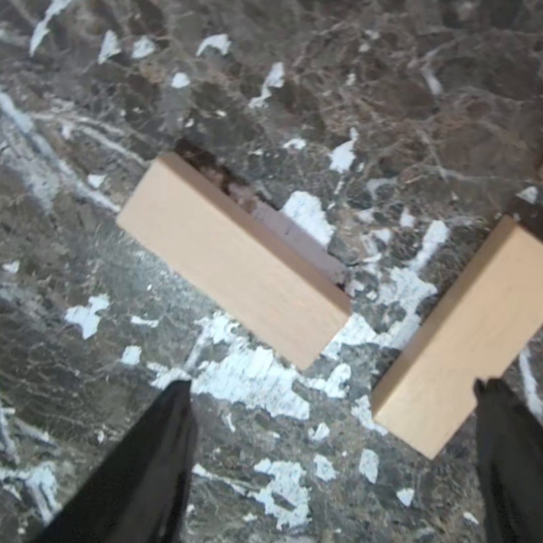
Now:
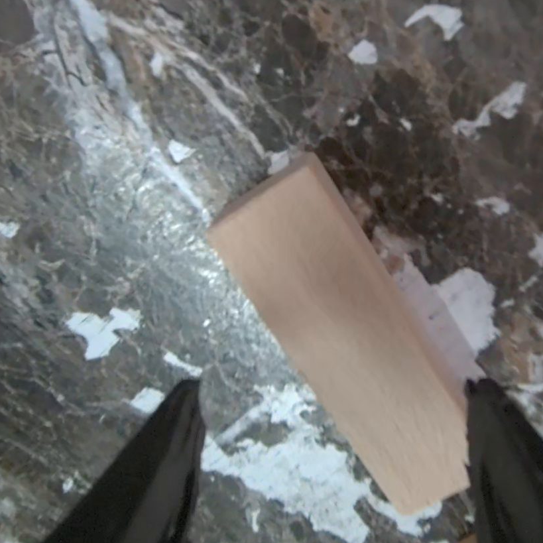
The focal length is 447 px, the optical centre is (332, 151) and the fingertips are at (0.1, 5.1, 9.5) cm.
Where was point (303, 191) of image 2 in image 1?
[161, 174]
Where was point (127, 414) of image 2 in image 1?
[122, 369]
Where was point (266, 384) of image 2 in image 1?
[201, 317]
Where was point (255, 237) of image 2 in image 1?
[146, 215]
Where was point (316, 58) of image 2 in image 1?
[154, 94]
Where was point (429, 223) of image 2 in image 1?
[260, 170]
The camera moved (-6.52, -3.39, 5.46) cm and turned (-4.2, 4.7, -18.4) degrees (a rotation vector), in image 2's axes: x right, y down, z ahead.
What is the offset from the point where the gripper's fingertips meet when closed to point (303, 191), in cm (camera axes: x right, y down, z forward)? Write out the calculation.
In image 1: (161, 174)
Lens distortion: small
Corrected for the turn = (161, 174) rotated by (4.2, -4.7, 18.4) degrees = (124, 79)
Parallax in x = 124 − 303 = -179 px
Pixels from centre = 124 − 332 = -208 px
Depth = (focal length × move right − pixels from centre × move ahead) / parallax = (447 × (-6.52) − (-208) × 5.46) / (-179) = (-2914.44 − (-1135.68)) / (-179) = -1778.76 / (-179) = 9.9 cm
Right of the camera = (x − centre x) × depth / focal length = (303 − 332) × 9.9 / 447 = -0.6 cm
Down from the camera = (y − centre y) × depth / focal length = (191 − 151) × 9.9 / 447 = 0.9 cm
From the fingertips = (right, down, depth) − fingertips = (-0.6, 0.9, 9.9) − (0.1, 5.1, 9.5) = (-0.7, -4.2, 0.4) cm
Is that point where the fingertips would close? no
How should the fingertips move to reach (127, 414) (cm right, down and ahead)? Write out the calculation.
In image 1: (122, 369)
Lens distortion: small
Corrected for the turn = (122, 369) rotated by (4.2, -4.7, 18.4) degrees = (27, 256)
Parallax in y = 256 − 414 = -158 px
Pixels from centre = 256 − 151 = 105 px
Depth = (focal length × move down − pixels from centre × move ahead) / parallax = (447 × (-3.39) − 105 × 5.46) / (-158) = (-1515.33 − 573.3) / (-158) = -2088.63 / (-158) = 13.2 cm
Right of the camera ≈ -6.1 cm
Down from the camera ≈ 7.2 cm
From the fingertips = (right, down, depth) − fingertips = (-6.1, 7.2, 13.2) − (0.1, 5.1, 9.5) = (-6.2, 2.1, 3.7) cm
Is that point where the fingertips would close? no
